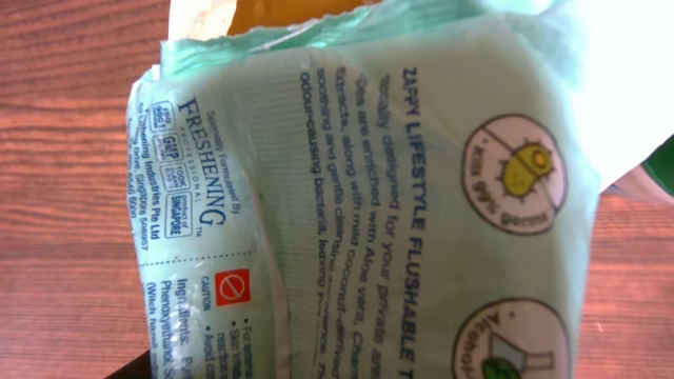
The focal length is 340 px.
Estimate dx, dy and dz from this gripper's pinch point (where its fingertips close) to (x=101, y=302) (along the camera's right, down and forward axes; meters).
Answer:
(-0.124, 0.026, 0.084)

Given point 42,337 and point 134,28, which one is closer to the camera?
point 134,28

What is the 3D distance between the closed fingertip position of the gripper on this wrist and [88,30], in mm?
173

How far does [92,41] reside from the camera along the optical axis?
161mm

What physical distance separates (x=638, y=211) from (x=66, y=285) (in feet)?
0.939

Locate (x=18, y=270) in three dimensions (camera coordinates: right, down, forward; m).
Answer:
(-0.169, 0.042, 0.179)

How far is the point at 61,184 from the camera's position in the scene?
0.561 ft

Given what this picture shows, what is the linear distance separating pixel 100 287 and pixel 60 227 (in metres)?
0.037

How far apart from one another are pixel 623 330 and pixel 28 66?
0.315 meters

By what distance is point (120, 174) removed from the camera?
0.169 meters

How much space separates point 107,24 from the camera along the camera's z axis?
15.9cm

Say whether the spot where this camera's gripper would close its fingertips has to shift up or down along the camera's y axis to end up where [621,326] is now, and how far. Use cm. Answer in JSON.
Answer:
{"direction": "down", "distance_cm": 3.3}

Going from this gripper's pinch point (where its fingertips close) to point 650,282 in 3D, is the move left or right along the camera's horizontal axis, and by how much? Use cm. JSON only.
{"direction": "right", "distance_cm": 14.9}

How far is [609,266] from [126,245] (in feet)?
0.779

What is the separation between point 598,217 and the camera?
0.158 m

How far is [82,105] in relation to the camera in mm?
165

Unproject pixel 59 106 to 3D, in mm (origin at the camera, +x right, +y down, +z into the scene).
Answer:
(-136, -41, 166)

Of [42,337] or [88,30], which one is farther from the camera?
[42,337]

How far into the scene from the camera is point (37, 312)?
18.2 centimetres

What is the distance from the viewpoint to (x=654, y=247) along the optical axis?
0.158 m

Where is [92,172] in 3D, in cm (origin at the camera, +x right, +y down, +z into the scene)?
(-12.3, -0.9, 16.9)

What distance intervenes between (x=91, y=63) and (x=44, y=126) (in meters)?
0.040

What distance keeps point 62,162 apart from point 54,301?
2.97 inches

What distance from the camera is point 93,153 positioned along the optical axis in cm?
16.8
